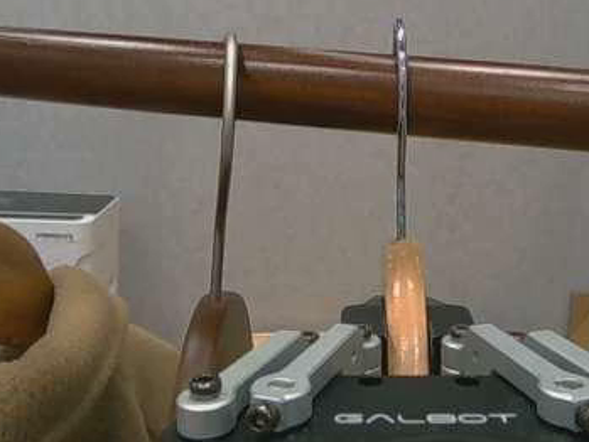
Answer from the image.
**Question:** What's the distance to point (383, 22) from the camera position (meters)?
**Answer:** Roughly 1.756 m from the viewpoint.

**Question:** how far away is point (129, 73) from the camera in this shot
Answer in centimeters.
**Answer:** 22.0 cm or so.

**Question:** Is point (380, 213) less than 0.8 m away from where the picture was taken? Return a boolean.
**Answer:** False

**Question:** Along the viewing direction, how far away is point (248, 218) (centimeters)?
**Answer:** Around 187.1 cm.

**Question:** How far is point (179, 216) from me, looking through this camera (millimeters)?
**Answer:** Its depth is about 1863 mm.

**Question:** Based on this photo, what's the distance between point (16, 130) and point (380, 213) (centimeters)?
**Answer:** approx 98.9 cm

